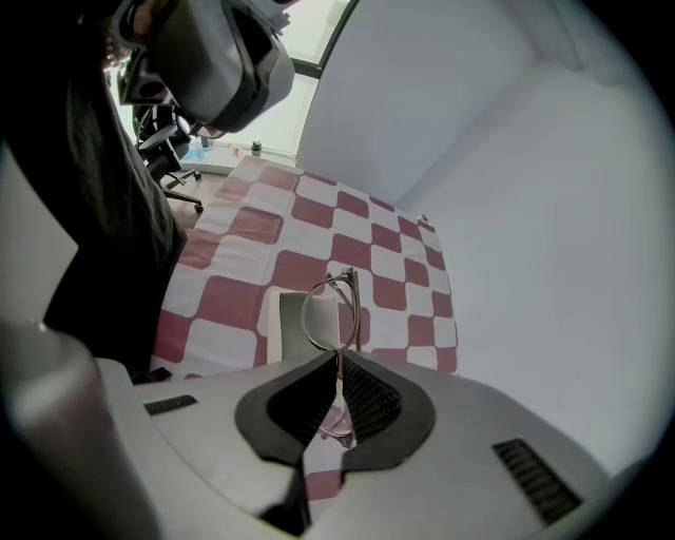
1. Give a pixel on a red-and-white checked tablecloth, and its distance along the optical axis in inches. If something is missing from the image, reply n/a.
column 390, row 254, 13.9 inches
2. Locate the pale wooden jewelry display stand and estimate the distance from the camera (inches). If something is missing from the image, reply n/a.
n/a
